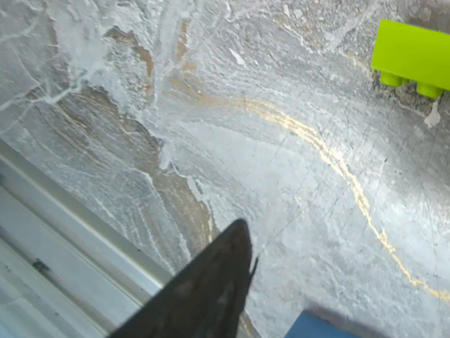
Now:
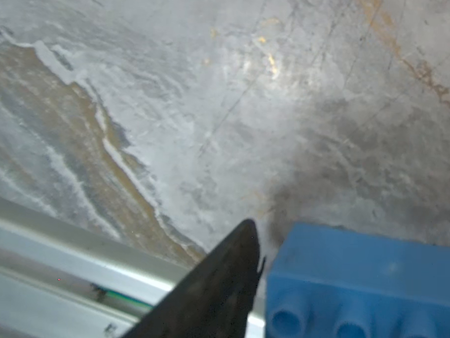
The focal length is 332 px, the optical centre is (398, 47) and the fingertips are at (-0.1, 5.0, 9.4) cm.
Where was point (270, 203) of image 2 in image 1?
[290, 296]
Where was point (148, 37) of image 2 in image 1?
[243, 185]
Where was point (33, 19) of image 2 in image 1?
[189, 163]
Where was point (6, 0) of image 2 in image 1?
[179, 151]
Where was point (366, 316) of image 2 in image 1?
out of view
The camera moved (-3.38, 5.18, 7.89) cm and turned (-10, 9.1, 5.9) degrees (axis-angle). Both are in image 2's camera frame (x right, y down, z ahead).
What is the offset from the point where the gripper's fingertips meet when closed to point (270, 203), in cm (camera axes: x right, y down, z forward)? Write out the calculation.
Same point in image 1: (290, 296)
Lens distortion: small, but non-square pixels can throw off triangulation
Depth by eye ≈ 10.2 cm
Right of the camera ≈ -3.9 cm
Down from the camera ≈ 4.5 cm
Offset = (right, down, depth) - fingertips = (-3.9, 4.5, 10.2) - (-0.1, 5.0, 9.4) = (-3.8, -0.5, 0.8) cm
Between the fingers? maybe
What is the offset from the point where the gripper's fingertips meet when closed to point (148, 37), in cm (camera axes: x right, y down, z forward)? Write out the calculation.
Same point in image 1: (243, 185)
Lens distortion: small, but non-square pixels can throw off triangulation
Depth by eye ≈ 9.7 cm
Right of the camera = (x - centre x) * depth / focal length = (148 - 398) * 9.7 / 332 = -7.3 cm
Down from the camera = (y - centre y) * depth / focal length = (37 - 47) * 9.7 / 332 = -0.3 cm
Offset = (right, down, depth) - fingertips = (-7.3, -0.3, 9.7) - (-0.1, 5.0, 9.4) = (-7.2, -5.3, 0.3) cm
Between the fingers? no
